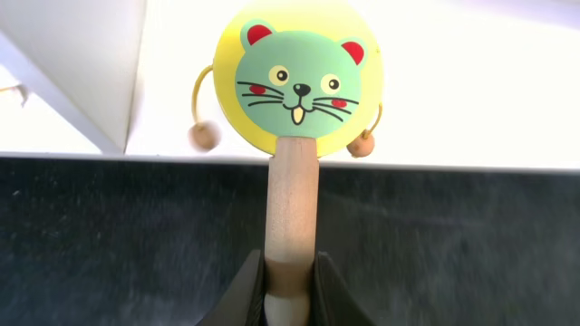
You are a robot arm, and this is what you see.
> Who's farther from the camera here, pixel (401, 39) or pixel (256, 45)? Reply in plain English.
That's pixel (401, 39).
> Does pixel (545, 110) lie beyond 70 cm of the camera? True or false?
False.
> Which of pixel (240, 241) and pixel (381, 199) is at the front, depth-wise? Reply in plain English.
Pixel (240, 241) is closer.
